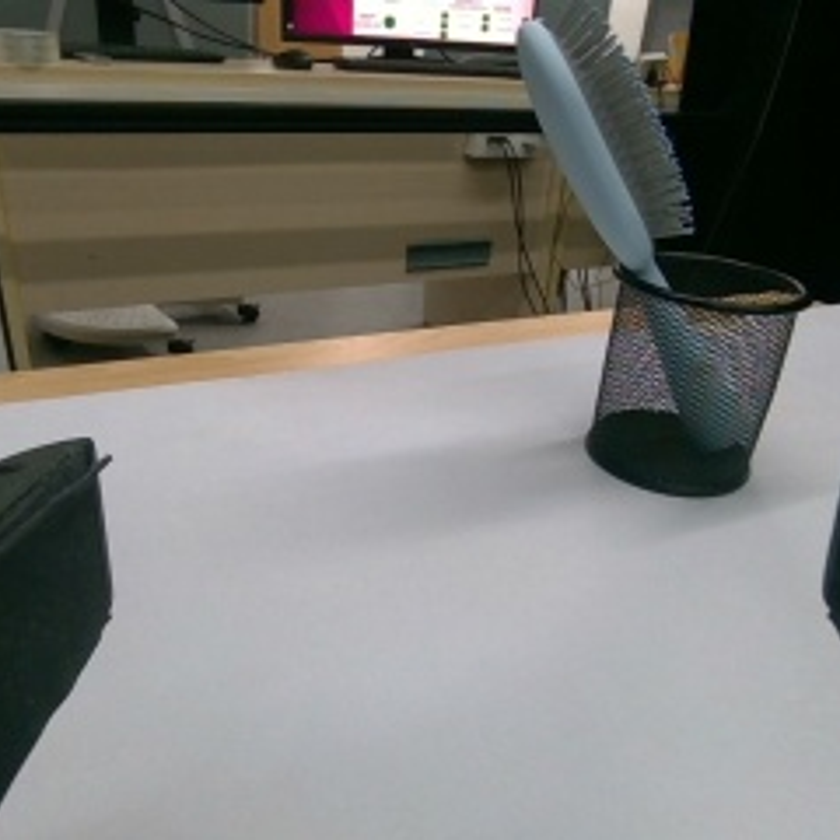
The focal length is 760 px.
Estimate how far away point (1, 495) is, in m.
0.076
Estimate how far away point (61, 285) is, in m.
1.401
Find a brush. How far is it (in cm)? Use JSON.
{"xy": [586, 85], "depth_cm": 30.6}
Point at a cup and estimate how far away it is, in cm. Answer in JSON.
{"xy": [698, 341], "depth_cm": 33.4}
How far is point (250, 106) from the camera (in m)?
1.087
